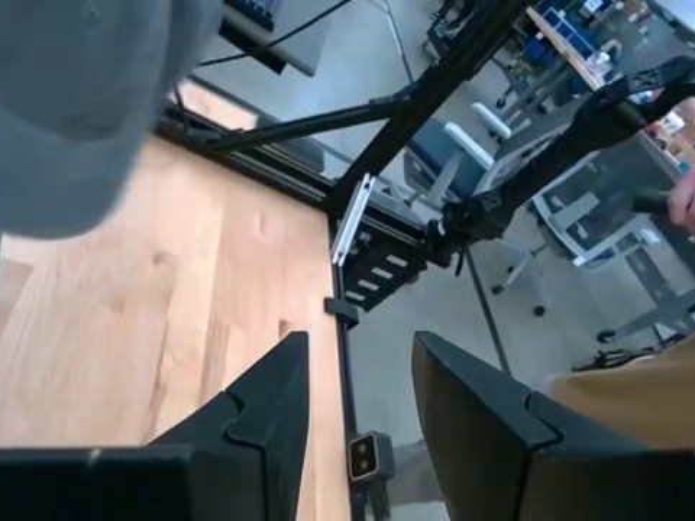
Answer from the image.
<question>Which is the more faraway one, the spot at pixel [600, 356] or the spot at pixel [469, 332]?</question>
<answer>the spot at pixel [600, 356]</answer>
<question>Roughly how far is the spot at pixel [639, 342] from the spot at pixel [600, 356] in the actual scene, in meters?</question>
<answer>0.41m</answer>
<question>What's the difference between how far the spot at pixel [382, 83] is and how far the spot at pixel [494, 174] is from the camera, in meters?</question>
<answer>2.06m</answer>
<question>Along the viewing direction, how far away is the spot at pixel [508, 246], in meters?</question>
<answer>3.17m</answer>
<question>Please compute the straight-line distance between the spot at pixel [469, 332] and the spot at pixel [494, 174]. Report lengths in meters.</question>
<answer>0.92m</answer>
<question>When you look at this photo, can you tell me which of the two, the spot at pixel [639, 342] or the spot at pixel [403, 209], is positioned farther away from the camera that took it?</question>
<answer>the spot at pixel [639, 342]</answer>
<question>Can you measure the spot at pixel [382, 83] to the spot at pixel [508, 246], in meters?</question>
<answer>1.76m</answer>
